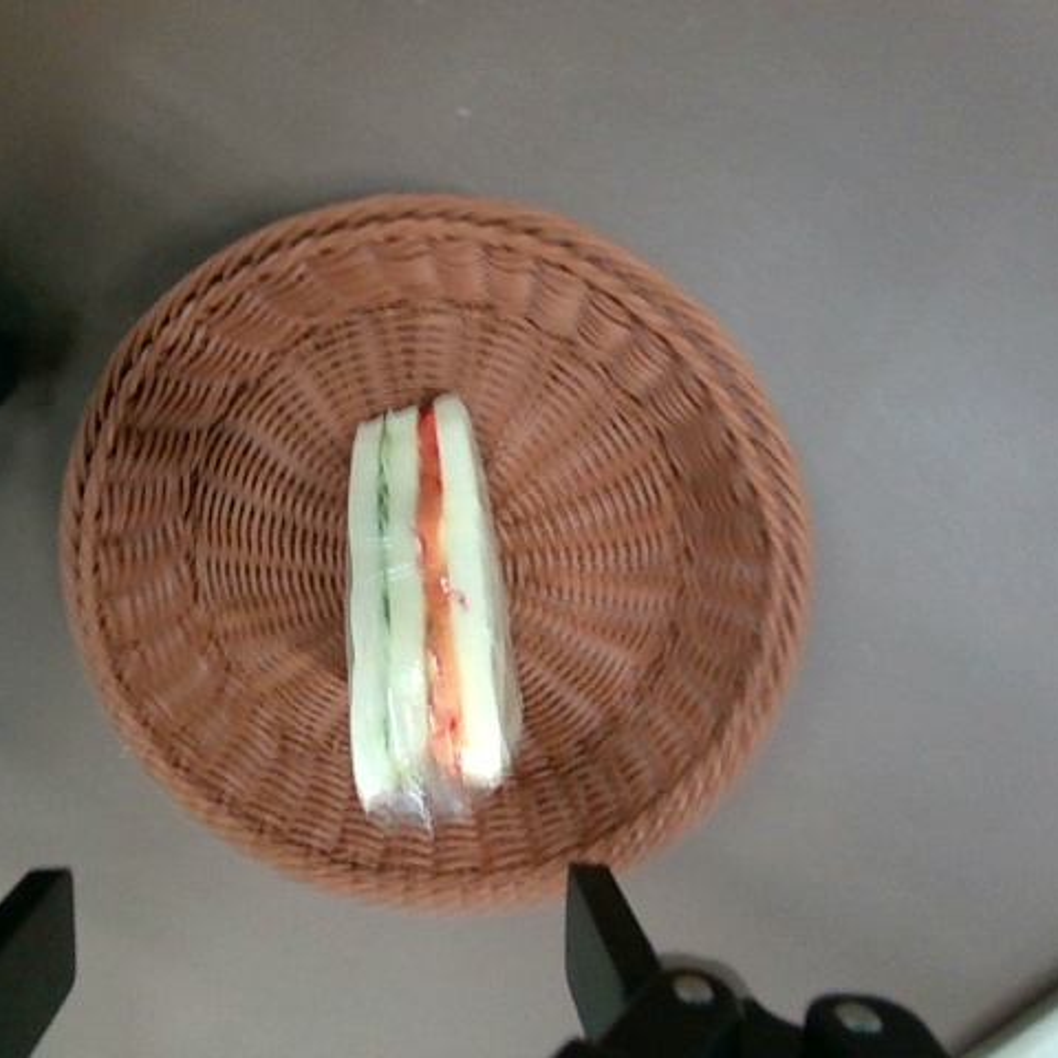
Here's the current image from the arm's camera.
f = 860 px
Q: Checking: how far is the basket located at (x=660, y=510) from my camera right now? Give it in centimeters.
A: approx. 35.5 cm
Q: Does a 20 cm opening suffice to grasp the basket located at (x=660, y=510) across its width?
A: no
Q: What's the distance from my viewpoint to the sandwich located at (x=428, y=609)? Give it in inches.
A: approx. 11.7 in
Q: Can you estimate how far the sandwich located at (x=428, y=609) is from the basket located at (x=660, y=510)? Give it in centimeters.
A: approx. 11.7 cm
